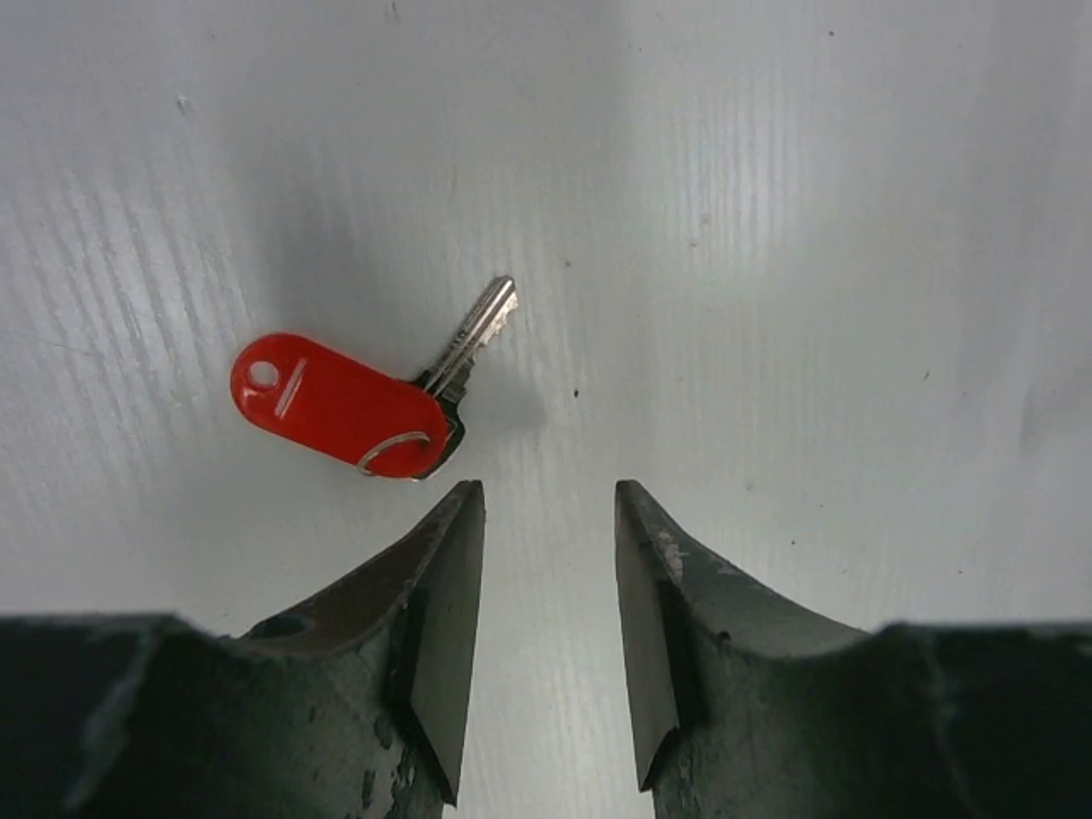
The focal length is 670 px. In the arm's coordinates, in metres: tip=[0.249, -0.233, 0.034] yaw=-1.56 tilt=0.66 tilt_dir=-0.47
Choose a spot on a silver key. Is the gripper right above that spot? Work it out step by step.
Silver key: at (446, 379)
Spot straight below the gripper: (514, 458)
Offset right in the picture: about -0.017 m
Offset up in the picture: about 0.022 m
Picture right, in the arm's axes = (cos(yaw), sin(yaw)) = (cos(-1.56), sin(-1.56)) = (0.011, -1.000)
Picture up, in the arm's axes = (-sin(yaw), cos(yaw)) = (1.000, 0.011)
Move = offset right * picture right + offset up * picture up = -0.017 * (0.011, -1.000) + 0.022 * (1.000, 0.011) = (0.022, 0.017) m
Goal = tip + move = (0.249, -0.233) + (0.022, 0.017) = (0.271, -0.216) m
Length of the move = sqrt(0.022^2 + 0.017^2) = 0.028 m
Lined up (within 0.02 m)? 0.028 >= 0.02, so no
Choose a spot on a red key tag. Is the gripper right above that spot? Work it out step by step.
Red key tag: at (301, 391)
Spot straight below the gripper: (514, 458)
Offset right in the picture: about -0.049 m
Offset up in the picture: about 0.025 m
Picture right, in the arm's axes = (cos(yaw), sin(yaw)) = (cos(-1.56), sin(-1.56)) = (0.011, -1.000)
Picture up, in the arm's axes = (-sin(yaw), cos(yaw)) = (1.000, 0.011)
Move = offset right * picture right + offset up * picture up = -0.049 * (0.011, -1.000) + 0.025 * (1.000, 0.011) = (0.024, 0.049) m
Goal = tip + move = (0.249, -0.233) + (0.024, 0.049) = (0.273, -0.184) m
Length of the move = sqrt(0.024^2 + 0.049^2) = 0.055 m
Lined up (within 0.02 m)? 0.055 >= 0.02, so no
